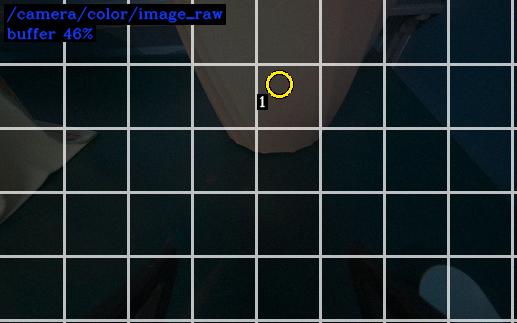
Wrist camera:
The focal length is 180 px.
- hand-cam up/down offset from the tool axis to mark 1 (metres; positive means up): +0.070
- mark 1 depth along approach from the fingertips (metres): 0.083
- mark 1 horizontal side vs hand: right
